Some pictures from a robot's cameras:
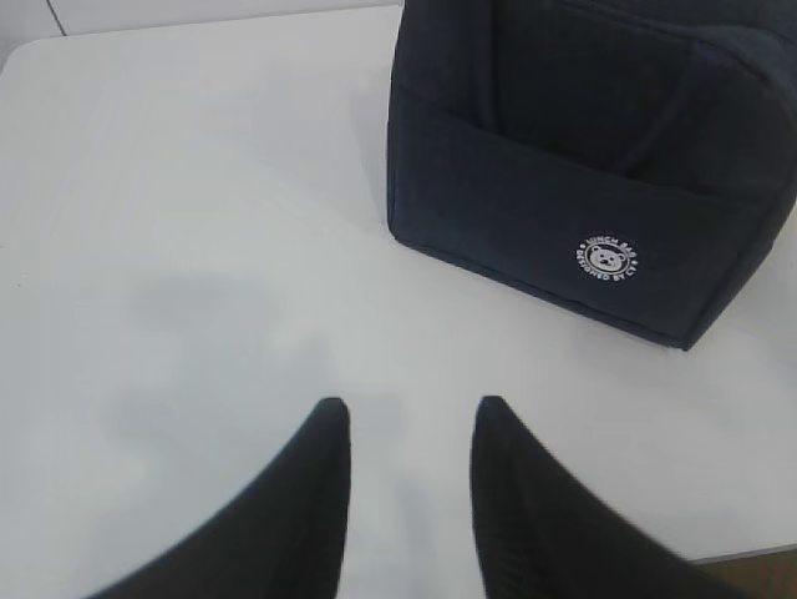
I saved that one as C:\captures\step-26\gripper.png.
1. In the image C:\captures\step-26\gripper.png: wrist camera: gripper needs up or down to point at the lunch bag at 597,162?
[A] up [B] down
[A]
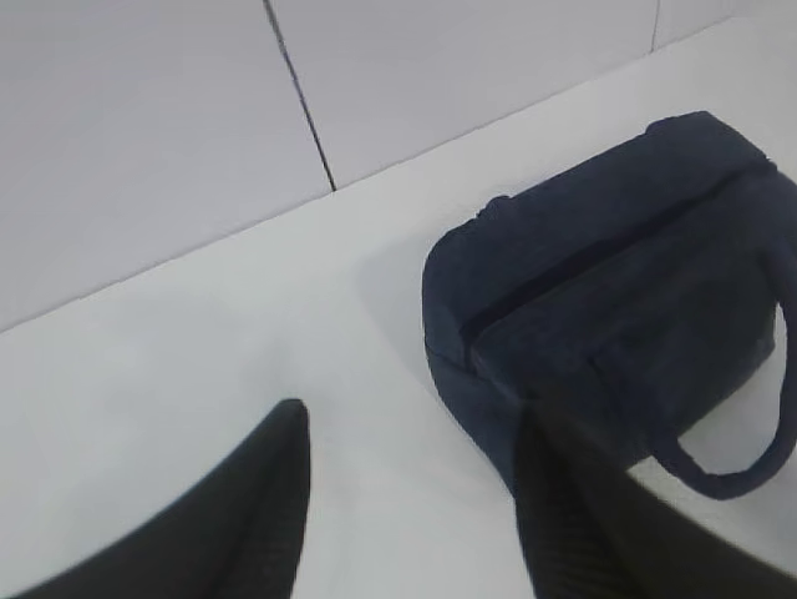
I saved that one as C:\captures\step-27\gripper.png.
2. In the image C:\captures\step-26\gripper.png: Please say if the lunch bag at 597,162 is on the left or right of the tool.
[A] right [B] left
[A]
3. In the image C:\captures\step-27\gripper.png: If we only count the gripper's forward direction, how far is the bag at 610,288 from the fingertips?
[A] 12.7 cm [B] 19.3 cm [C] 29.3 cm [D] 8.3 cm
[B]
